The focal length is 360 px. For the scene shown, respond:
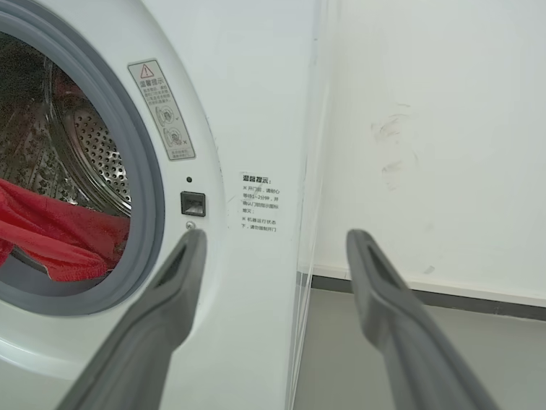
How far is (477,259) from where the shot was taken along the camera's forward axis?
35.05 inches

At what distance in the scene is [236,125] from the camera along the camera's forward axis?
267 millimetres

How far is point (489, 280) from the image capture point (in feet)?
2.96

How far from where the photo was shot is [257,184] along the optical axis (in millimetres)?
281

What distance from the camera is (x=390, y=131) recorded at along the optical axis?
836 millimetres

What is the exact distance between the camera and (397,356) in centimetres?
7.5

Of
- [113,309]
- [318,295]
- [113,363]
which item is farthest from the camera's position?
[318,295]

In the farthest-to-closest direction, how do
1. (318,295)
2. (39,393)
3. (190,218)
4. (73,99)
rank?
(318,295), (73,99), (39,393), (190,218)

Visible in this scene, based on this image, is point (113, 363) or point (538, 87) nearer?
point (113, 363)

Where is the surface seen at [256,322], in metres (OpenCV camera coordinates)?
(-0.016, 0.112, 0.334)

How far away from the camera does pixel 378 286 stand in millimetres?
88

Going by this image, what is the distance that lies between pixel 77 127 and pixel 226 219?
0.63 m

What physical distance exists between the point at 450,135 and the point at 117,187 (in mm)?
754

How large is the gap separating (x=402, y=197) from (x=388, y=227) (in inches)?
3.41

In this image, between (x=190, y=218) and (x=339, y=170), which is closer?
(x=190, y=218)

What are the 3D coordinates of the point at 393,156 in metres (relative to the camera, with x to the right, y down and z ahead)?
(0.285, -0.115, 0.852)

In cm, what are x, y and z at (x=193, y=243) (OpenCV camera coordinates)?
(-2.3, 1.1, 10.2)

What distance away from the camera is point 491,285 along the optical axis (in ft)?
2.98

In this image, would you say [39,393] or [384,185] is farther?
[384,185]

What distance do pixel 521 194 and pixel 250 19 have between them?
2.741 feet

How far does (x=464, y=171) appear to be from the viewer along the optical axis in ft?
2.72

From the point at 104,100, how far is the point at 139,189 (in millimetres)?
79

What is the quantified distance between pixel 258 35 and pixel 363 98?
2.077 feet
